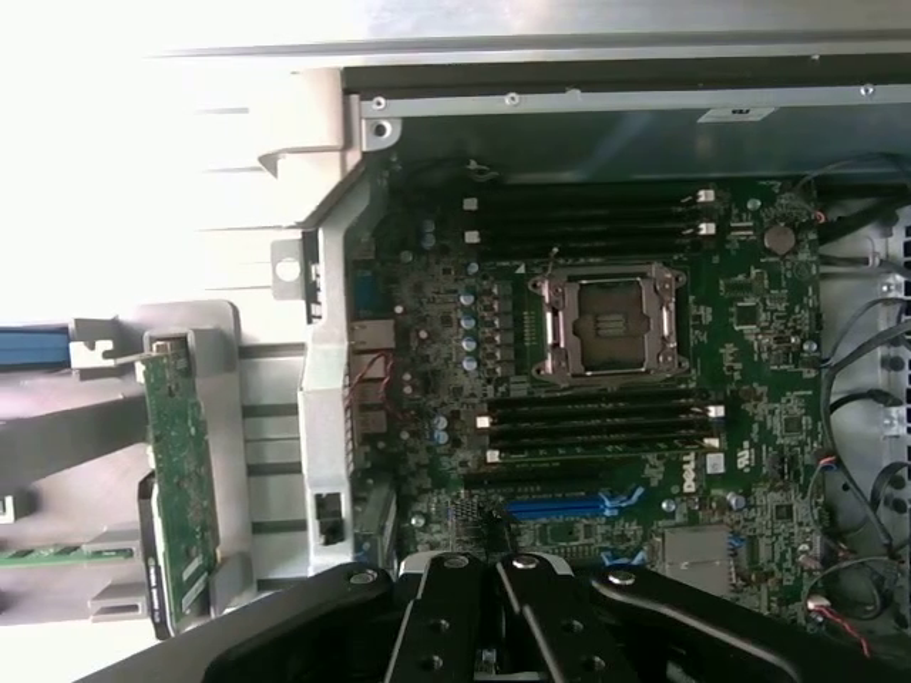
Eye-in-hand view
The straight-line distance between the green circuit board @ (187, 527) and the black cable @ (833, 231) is 453 millimeters.
